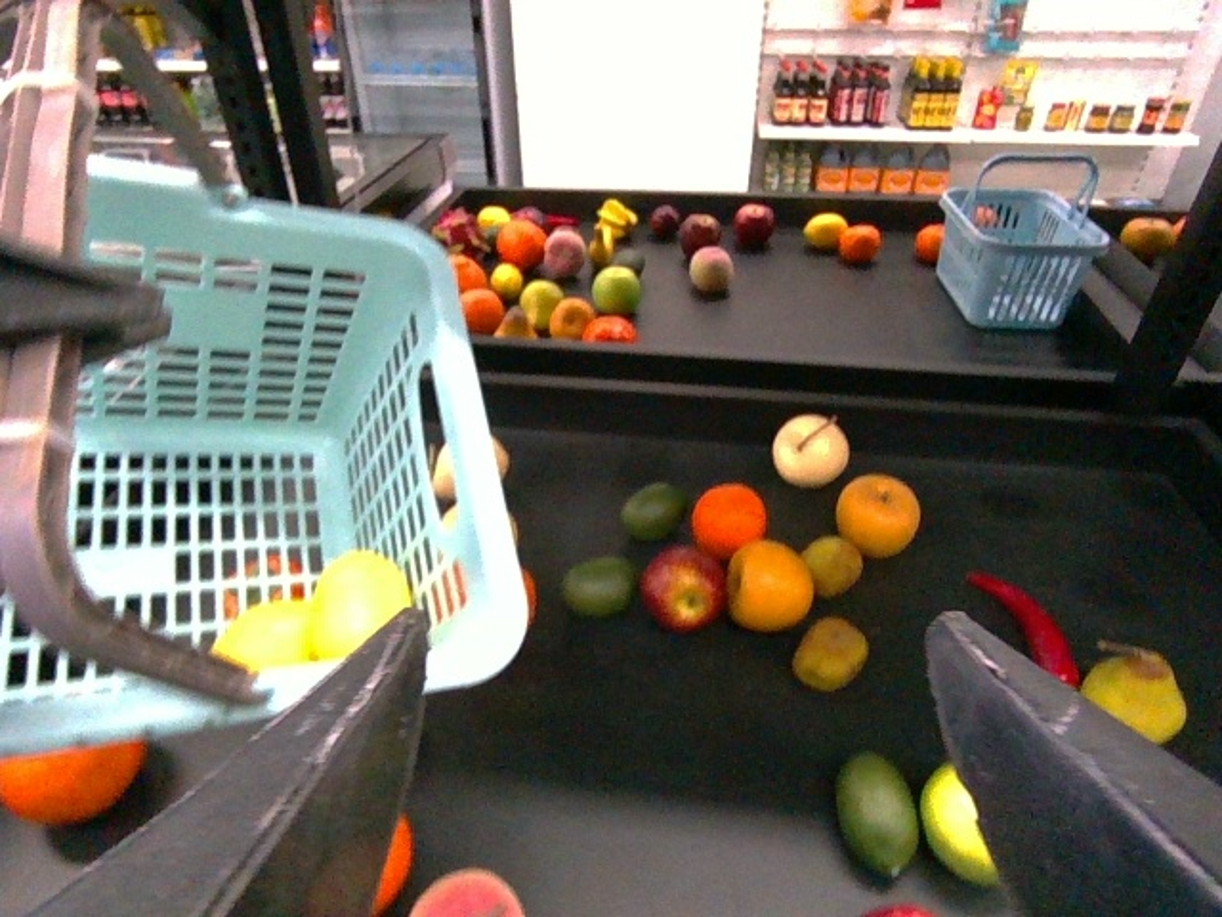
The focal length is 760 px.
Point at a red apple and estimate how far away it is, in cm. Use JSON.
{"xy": [682, 587], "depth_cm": 70.7}
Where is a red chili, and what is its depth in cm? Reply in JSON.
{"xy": [1026, 616], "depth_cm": 73.7}
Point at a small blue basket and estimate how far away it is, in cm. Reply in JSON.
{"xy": [1022, 251], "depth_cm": 125.7}
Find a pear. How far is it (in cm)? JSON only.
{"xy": [1131, 694], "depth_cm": 60.9}
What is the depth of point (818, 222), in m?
1.67
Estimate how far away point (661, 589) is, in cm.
71.3
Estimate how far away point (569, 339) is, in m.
1.21
